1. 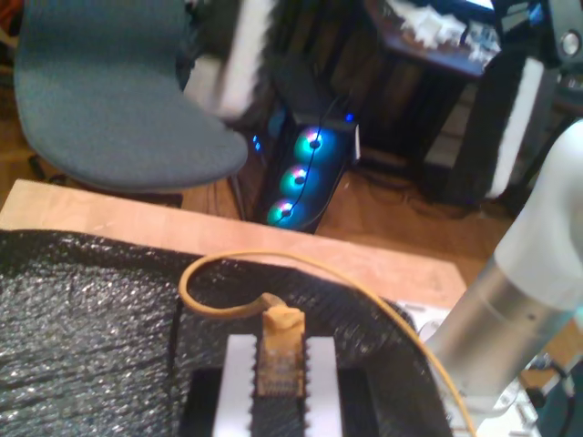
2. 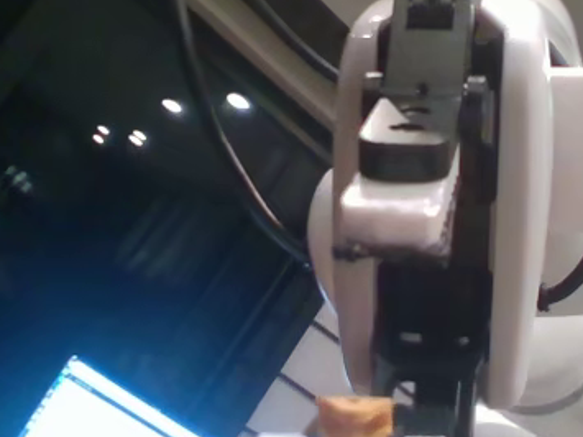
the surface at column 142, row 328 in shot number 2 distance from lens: 3.33 m
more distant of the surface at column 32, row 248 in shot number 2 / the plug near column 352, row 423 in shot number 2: the surface at column 32, row 248 in shot number 2
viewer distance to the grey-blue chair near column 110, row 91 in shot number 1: 1.44 m
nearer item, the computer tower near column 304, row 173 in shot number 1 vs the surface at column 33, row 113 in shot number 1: the surface at column 33, row 113 in shot number 1
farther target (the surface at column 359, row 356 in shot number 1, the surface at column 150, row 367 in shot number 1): the surface at column 359, row 356 in shot number 1
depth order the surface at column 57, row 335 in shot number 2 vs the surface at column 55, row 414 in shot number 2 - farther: the surface at column 57, row 335 in shot number 2
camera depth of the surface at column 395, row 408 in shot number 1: 0.47 m
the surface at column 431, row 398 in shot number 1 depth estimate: 0.50 m
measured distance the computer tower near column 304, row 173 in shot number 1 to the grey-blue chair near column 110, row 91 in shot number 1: 0.64 m
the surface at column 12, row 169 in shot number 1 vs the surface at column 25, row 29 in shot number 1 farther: the surface at column 12, row 169 in shot number 1
